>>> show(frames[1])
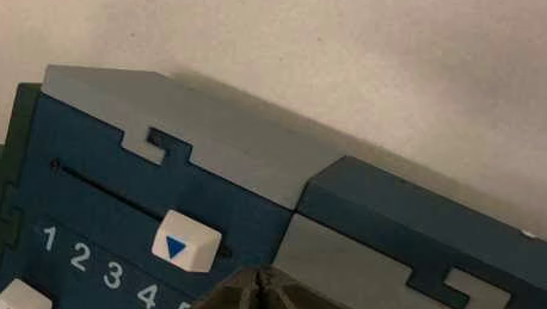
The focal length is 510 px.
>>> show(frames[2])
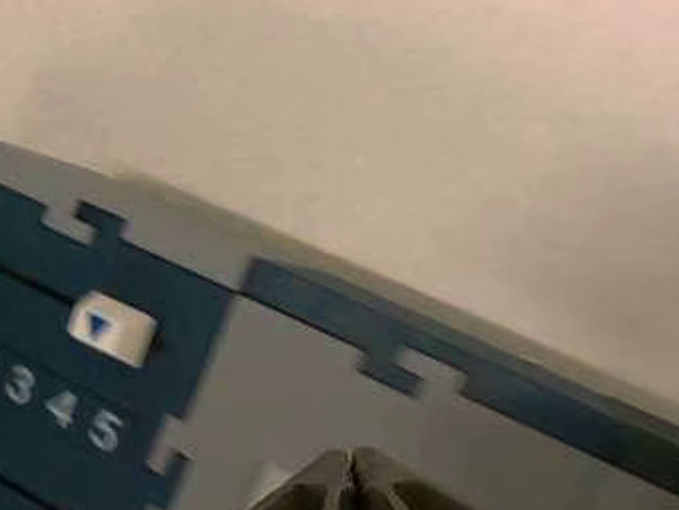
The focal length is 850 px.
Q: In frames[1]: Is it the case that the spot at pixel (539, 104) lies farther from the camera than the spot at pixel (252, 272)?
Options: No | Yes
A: Yes
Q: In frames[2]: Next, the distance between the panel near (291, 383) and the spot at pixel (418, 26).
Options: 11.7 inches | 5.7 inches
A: 5.7 inches
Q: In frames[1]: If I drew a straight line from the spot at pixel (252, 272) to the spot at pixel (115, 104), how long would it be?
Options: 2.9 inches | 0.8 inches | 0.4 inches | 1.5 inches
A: 2.9 inches
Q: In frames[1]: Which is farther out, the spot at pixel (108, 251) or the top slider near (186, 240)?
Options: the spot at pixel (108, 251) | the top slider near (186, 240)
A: the spot at pixel (108, 251)
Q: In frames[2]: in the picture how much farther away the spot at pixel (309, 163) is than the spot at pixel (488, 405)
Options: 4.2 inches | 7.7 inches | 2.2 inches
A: 4.2 inches
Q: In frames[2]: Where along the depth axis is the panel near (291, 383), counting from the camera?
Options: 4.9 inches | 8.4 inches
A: 8.4 inches
